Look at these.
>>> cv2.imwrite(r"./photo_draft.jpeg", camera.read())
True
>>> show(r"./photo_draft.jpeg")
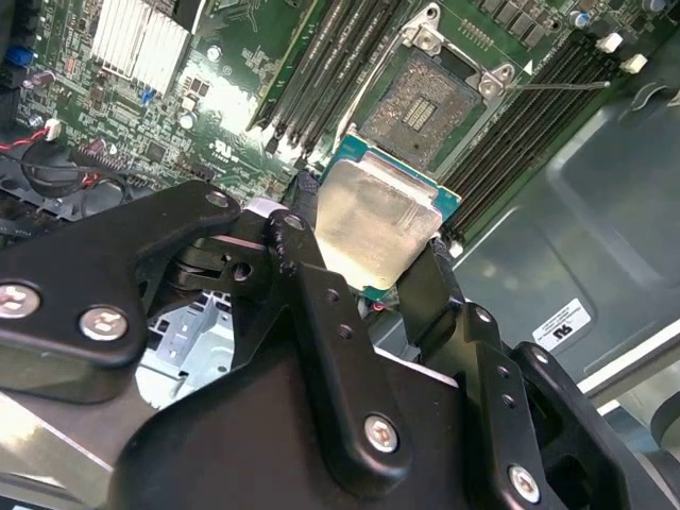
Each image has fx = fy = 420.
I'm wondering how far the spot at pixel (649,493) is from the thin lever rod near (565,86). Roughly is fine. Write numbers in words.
twenty-three centimetres
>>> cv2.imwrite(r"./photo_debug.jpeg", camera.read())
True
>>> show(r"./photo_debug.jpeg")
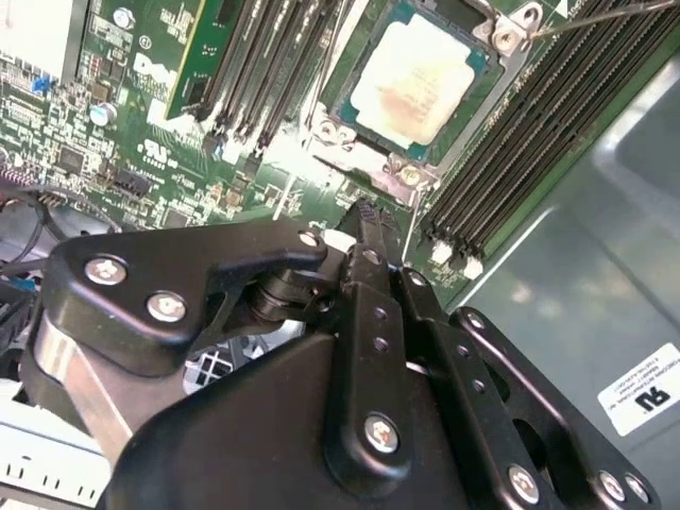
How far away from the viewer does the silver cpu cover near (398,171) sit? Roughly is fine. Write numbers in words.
twenty centimetres
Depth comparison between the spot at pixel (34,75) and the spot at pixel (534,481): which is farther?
the spot at pixel (34,75)
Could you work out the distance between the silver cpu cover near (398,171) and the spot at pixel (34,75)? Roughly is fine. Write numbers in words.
seventeen centimetres
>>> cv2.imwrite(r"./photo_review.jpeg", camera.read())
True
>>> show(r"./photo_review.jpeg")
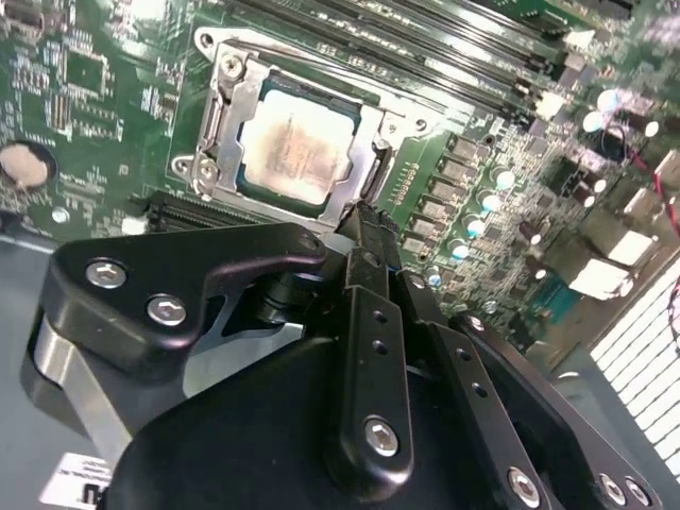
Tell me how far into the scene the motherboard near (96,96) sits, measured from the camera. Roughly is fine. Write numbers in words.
eighteen centimetres
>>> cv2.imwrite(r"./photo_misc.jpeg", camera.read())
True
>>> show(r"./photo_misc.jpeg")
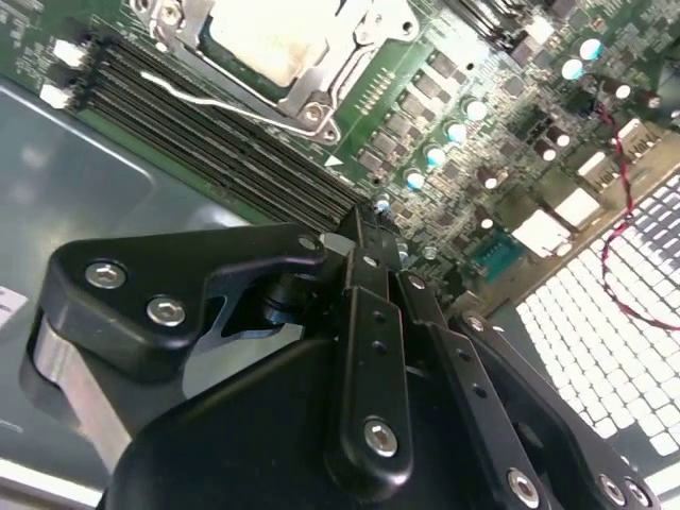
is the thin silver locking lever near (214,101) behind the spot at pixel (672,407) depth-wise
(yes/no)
yes
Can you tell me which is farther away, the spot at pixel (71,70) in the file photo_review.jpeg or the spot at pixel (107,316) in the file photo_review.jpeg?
the spot at pixel (71,70) in the file photo_review.jpeg
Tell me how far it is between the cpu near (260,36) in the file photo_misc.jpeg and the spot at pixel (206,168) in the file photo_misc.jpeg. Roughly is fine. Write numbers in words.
seven centimetres
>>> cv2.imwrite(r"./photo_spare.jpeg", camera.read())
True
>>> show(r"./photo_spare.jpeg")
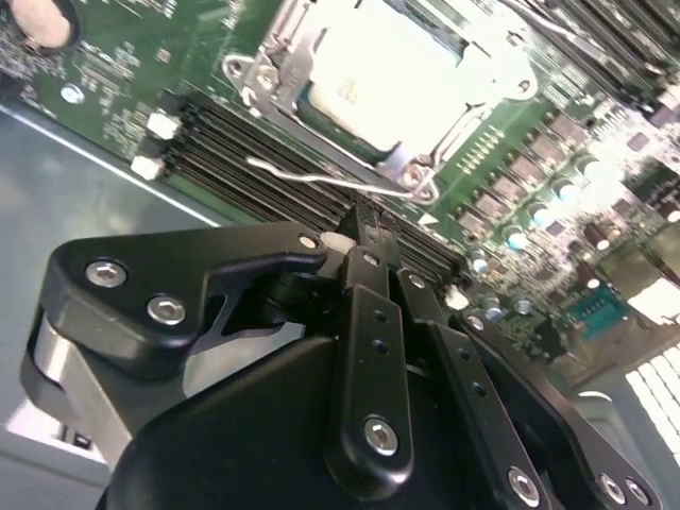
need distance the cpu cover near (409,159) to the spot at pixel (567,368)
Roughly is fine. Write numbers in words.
thirteen centimetres
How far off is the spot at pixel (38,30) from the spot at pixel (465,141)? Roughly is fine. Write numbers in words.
seventeen centimetres
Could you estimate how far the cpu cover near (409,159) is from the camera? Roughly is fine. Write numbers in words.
seventeen centimetres
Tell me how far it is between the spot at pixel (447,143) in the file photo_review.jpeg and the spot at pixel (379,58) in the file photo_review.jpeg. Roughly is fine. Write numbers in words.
five centimetres
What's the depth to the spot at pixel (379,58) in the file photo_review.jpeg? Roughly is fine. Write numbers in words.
seventeen centimetres
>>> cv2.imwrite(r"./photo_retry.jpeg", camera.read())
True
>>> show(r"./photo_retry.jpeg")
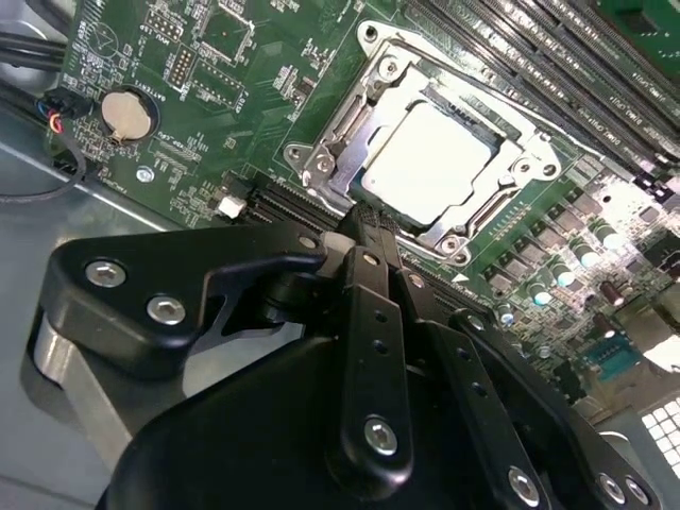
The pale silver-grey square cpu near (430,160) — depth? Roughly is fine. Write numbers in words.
seventeen centimetres
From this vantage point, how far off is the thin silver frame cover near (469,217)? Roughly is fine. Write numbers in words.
nineteen centimetres
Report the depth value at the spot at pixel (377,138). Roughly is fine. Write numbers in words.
seventeen centimetres
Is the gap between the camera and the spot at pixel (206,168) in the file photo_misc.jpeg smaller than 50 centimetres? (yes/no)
yes
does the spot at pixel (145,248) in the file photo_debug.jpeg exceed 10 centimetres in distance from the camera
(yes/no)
no
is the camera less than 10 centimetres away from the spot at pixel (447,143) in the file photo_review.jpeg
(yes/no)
no
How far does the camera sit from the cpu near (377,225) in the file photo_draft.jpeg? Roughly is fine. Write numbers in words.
fourteen centimetres
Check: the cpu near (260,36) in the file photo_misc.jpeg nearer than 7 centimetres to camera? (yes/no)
no
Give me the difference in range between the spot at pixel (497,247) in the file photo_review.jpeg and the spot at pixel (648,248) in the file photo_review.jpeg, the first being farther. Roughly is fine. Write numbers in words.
three centimetres
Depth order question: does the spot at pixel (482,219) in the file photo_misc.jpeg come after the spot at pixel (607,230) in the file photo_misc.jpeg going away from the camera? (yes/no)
yes
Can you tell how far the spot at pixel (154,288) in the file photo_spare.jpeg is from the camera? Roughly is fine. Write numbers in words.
seven centimetres
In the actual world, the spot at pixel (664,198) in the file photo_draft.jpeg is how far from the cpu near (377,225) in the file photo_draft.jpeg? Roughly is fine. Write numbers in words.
fifteen centimetres
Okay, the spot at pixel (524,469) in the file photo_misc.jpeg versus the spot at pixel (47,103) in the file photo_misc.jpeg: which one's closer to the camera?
the spot at pixel (524,469) in the file photo_misc.jpeg
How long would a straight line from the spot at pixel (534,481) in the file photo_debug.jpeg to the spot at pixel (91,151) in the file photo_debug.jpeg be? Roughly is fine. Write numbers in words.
twenty-three centimetres
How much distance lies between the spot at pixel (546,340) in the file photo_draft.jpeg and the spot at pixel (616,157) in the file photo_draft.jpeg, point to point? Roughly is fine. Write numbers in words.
eleven centimetres
